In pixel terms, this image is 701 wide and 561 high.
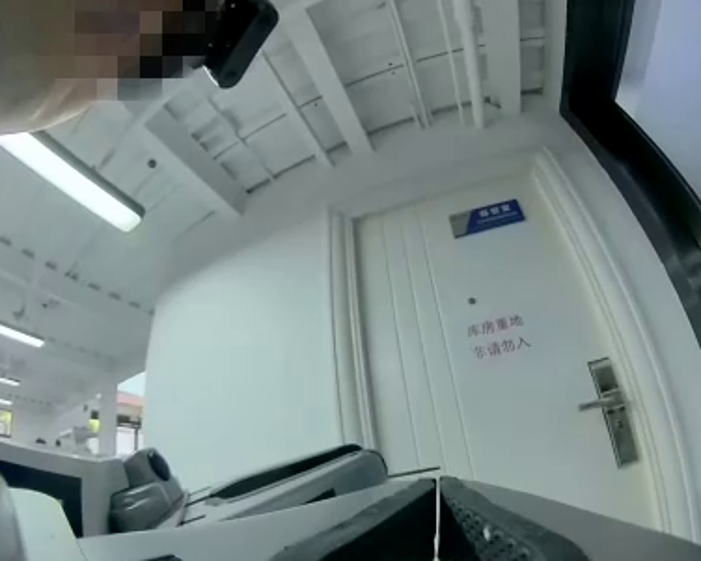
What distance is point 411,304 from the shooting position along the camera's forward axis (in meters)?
0.952

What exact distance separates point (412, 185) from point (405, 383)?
2.660ft

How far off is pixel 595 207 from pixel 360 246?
0.922 m

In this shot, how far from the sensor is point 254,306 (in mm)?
1267

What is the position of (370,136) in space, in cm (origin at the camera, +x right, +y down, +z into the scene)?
(7.9, -78.2, 151.9)

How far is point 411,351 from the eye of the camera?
2.857ft

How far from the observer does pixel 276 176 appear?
5.637ft

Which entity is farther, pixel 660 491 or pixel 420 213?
pixel 420 213

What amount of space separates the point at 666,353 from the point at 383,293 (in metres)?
0.959

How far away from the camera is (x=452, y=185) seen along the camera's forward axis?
1.093m

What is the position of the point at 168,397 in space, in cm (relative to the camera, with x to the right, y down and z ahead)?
(-95.6, 54.1, 130.7)

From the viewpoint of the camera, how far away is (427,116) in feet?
4.465

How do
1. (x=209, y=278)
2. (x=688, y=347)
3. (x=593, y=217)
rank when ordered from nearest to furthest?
(x=688, y=347)
(x=593, y=217)
(x=209, y=278)

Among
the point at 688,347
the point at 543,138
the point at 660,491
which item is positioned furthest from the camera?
the point at 543,138

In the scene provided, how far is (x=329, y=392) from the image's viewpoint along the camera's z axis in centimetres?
90.2

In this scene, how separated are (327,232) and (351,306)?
37.0 cm

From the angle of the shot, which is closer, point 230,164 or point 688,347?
point 688,347

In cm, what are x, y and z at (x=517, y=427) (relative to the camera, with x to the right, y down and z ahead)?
(45.1, 40.1, 61.0)

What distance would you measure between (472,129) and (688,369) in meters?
1.333

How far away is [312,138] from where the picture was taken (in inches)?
55.37

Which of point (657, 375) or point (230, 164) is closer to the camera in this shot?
point (657, 375)

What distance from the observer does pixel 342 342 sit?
3.119 ft

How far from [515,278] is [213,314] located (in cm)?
135.3
